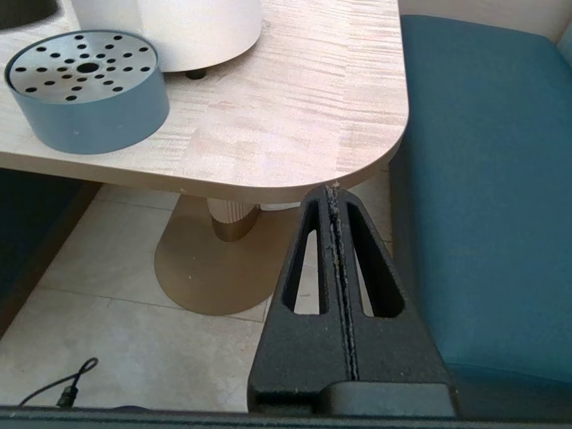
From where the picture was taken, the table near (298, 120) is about 14.6 inches away.
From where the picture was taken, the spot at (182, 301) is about 40.4 inches away.
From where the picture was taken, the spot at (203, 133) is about 13.8 inches away.
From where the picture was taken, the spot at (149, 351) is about 37.1 inches away.
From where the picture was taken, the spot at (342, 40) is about 19.2 inches away.
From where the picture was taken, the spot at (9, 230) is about 35.0 inches away.
